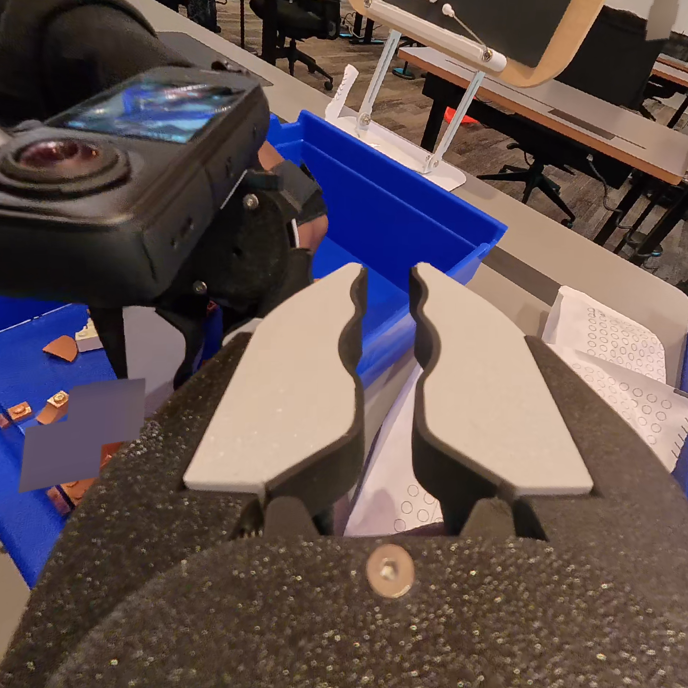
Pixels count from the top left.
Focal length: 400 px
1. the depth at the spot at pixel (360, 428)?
It's 7.5 cm away.
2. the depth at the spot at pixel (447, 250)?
It's 30.5 cm away.
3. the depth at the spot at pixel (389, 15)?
It's 44.1 cm away.
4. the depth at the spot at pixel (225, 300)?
It's 17.5 cm away.
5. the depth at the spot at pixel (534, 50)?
It's 36.4 cm away.
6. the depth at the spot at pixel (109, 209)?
It's 8.3 cm away.
